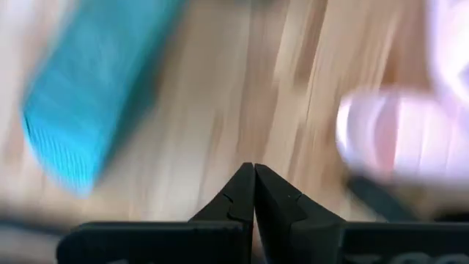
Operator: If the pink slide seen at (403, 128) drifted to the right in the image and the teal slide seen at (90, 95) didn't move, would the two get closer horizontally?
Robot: no
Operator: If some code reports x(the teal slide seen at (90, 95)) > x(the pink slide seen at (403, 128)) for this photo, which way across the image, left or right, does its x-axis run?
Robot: left
